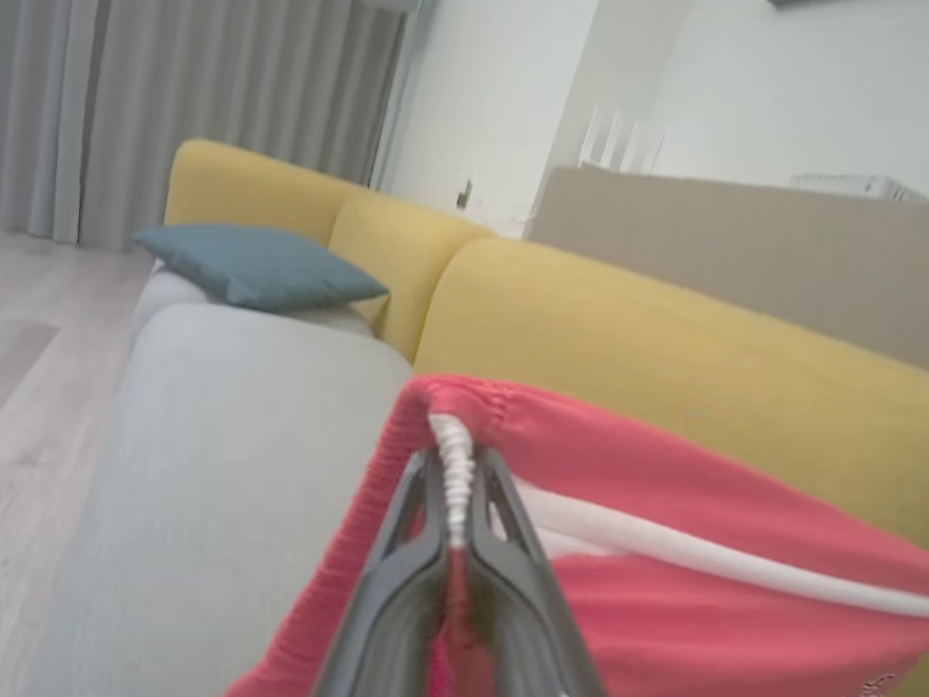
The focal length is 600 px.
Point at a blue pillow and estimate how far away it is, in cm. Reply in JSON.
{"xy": [254, 265], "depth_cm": 139.4}
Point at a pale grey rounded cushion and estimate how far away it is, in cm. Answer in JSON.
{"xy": [254, 398], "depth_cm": 83.3}
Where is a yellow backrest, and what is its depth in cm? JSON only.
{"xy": [826, 414], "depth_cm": 56.4}
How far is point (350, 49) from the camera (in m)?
3.093
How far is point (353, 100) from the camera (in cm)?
319.6
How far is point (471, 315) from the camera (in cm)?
124.7
